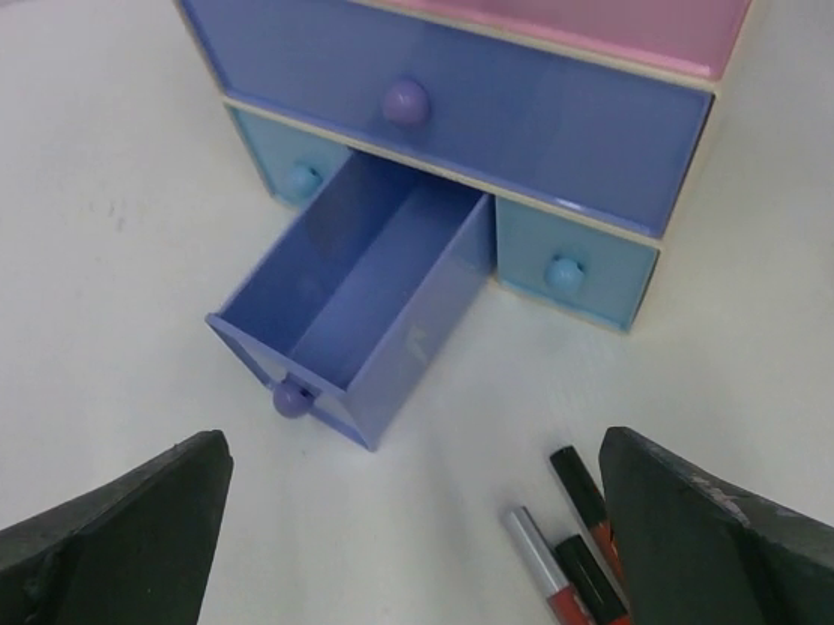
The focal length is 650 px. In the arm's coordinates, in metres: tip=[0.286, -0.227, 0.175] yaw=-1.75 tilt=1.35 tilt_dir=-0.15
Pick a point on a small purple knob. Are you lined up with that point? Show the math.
Small purple knob: at (292, 397)
Going straight down, the gripper lands at: (453, 566)
Error right in the picture ≈ -0.069 m
Error up in the picture ≈ 0.069 m
Picture right, in the arm's axes = (cos(yaw), sin(yaw)) = (cos(-1.75), sin(-1.75)) = (-0.178, -0.984)
Picture up, in the arm's axes = (-sin(yaw), cos(yaw)) = (0.984, -0.178)
Move = error right × picture right + error up × picture up = -0.069 × (-0.178, -0.984) + 0.069 × (0.984, -0.178) = (0.080, 0.056) m
Goal = tip + move = (0.286, -0.227) + (0.080, 0.056) = (0.366, -0.171) m
Length of the move = √(0.080² + 0.056²) = 0.098 m
Lined up (within 0.02 m)? 0.098 ≥ 0.02, so no
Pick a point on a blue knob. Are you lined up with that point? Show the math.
Blue knob: at (565, 277)
Going straight down, the gripper lands at: (453, 566)
Error right in the picture ≈ 0.058 m
Error up in the picture ≈ 0.122 m
Picture right, in the arm's axes = (cos(yaw), sin(yaw)) = (cos(-1.75), sin(-1.75)) = (-0.178, -0.984)
Picture up, in the arm's axes = (-sin(yaw), cos(yaw)) = (0.984, -0.178)
Move = error right × picture right + error up × picture up = 0.058 × (-0.178, -0.984) + 0.122 × (0.984, -0.178) = (0.110, -0.079) m
Goal = tip + move = (0.286, -0.227) + (0.110, -0.079) = (0.396, -0.306) m
Length of the move = √(0.110² + (-0.079)²) = 0.135 m
Lined up (within 0.02 m)? 0.135 ≥ 0.02, so no
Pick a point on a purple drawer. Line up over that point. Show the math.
Purple drawer: at (335, 322)
Going straight down, the gripper lands at: (453, 566)
Error right in the picture ≈ -0.061 m
Error up in the picture ≈ 0.131 m
Picture right, in the arm's axes = (cos(yaw), sin(yaw)) = (cos(-1.75), sin(-1.75)) = (-0.178, -0.984)
Picture up, in the arm's axes = (-sin(yaw), cos(yaw)) = (0.984, -0.178)
Move = error right × picture right + error up × picture up = -0.061 × (-0.178, -0.984) + 0.131 × (0.984, -0.178) = (0.140, 0.037) m
Goal = tip + move = (0.286, -0.227) + (0.140, 0.037) = (0.426, -0.190) m
Length of the move = √(0.140² + 0.037²) = 0.145 m
Lined up before moving (within 0.02 m)? 0.145 ≥ 0.02, so no
